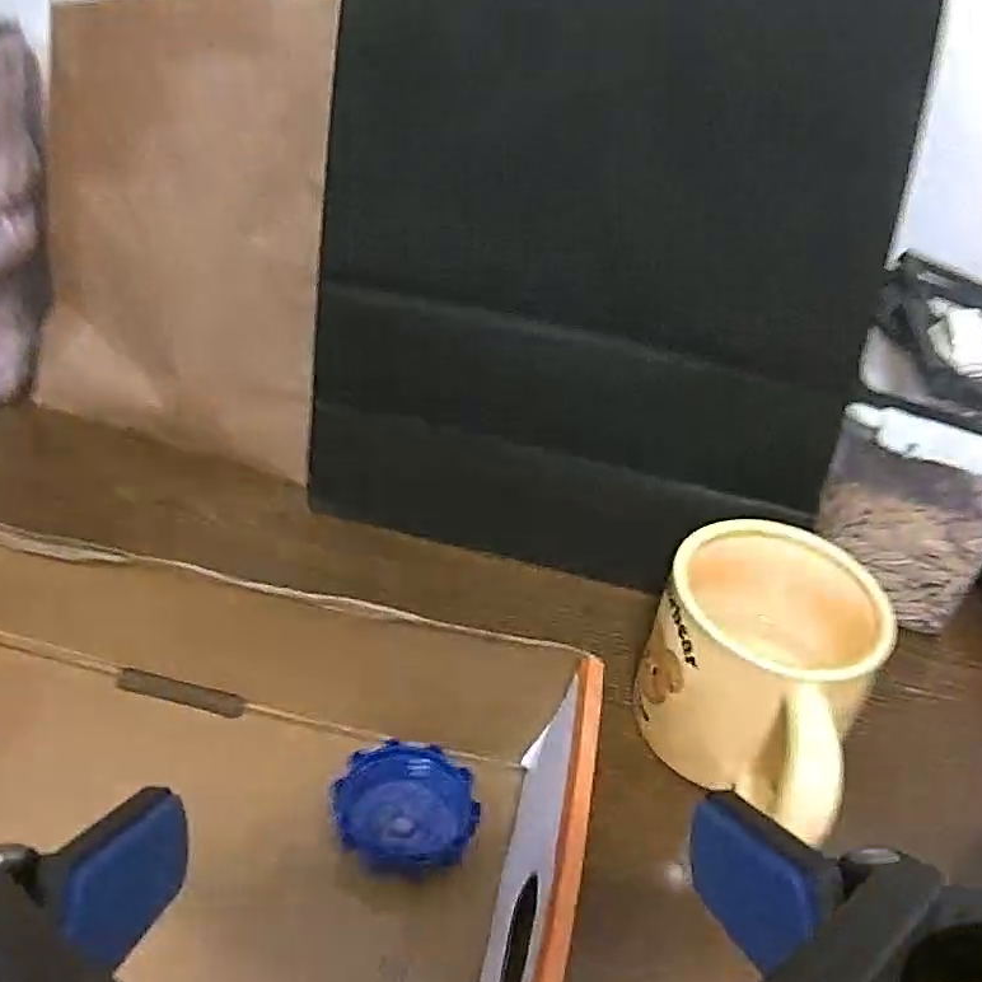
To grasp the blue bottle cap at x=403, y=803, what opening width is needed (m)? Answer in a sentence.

The true width of the blue bottle cap at x=403, y=803 is 0.056 metres.

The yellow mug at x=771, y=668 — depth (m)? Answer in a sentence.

Seen from the camera, the yellow mug at x=771, y=668 lies at a depth of 0.332 metres.

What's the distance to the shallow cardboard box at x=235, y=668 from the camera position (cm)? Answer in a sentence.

The shallow cardboard box at x=235, y=668 appears at a camera distance of 38.3 centimetres.

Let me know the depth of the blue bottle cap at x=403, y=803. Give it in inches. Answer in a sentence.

In camera coordinates, the blue bottle cap at x=403, y=803 has a depth of 13.4 inches.

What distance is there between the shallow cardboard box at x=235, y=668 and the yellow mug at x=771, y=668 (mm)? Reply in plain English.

Straight-line distance, the shallow cardboard box at x=235, y=668 to the yellow mug at x=771, y=668: 211 millimetres.

